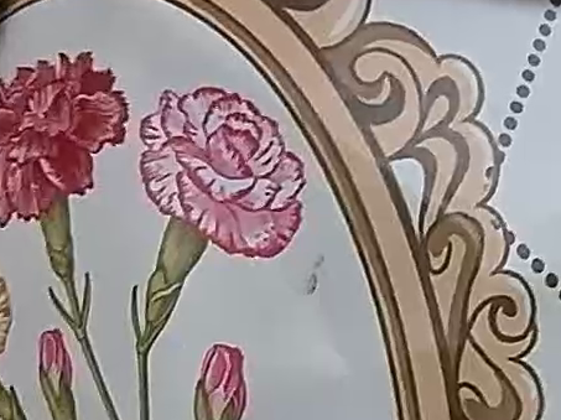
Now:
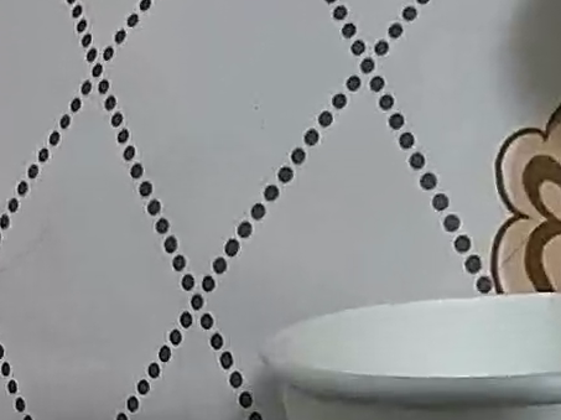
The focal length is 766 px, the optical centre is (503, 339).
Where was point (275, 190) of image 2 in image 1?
out of view
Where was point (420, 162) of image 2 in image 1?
out of view
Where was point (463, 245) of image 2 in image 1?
out of view
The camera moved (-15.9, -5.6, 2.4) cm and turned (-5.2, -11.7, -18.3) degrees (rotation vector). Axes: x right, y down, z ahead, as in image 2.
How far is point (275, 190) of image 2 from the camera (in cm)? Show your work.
Match in image 1: out of view, so can't triangulate
Depth ≈ 15.4 cm
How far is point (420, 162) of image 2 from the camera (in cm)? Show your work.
Match in image 1: out of view, so can't triangulate
Depth ≈ 15.3 cm
